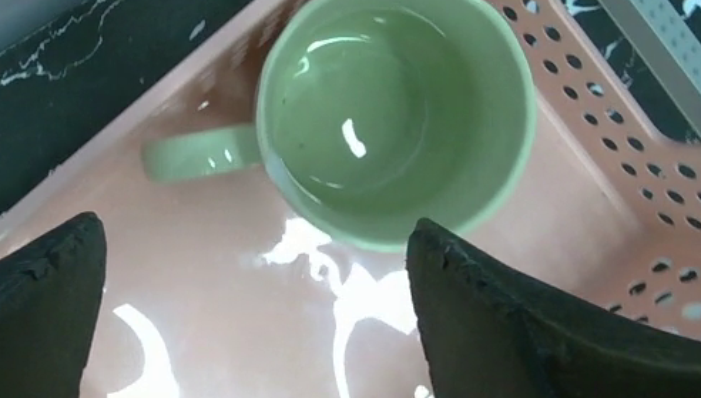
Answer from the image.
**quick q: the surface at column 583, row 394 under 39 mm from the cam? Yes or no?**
No

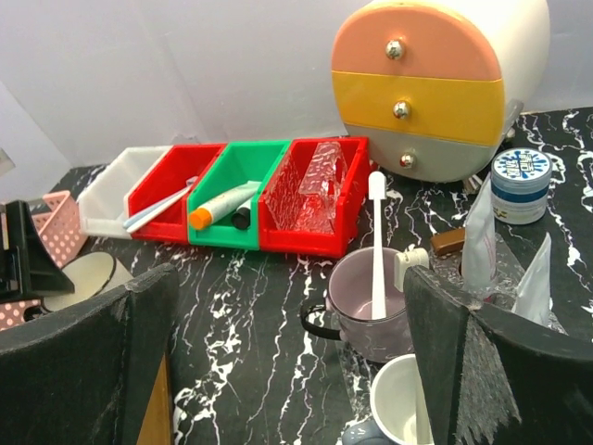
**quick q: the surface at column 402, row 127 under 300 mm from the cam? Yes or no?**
No

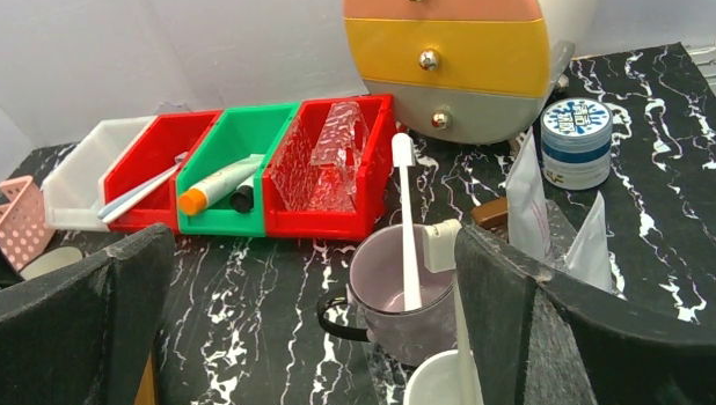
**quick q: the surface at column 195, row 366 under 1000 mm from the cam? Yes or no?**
Yes

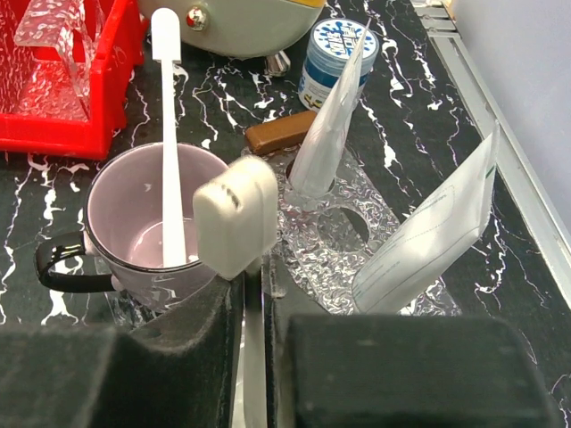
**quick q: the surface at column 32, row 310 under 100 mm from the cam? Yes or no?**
No

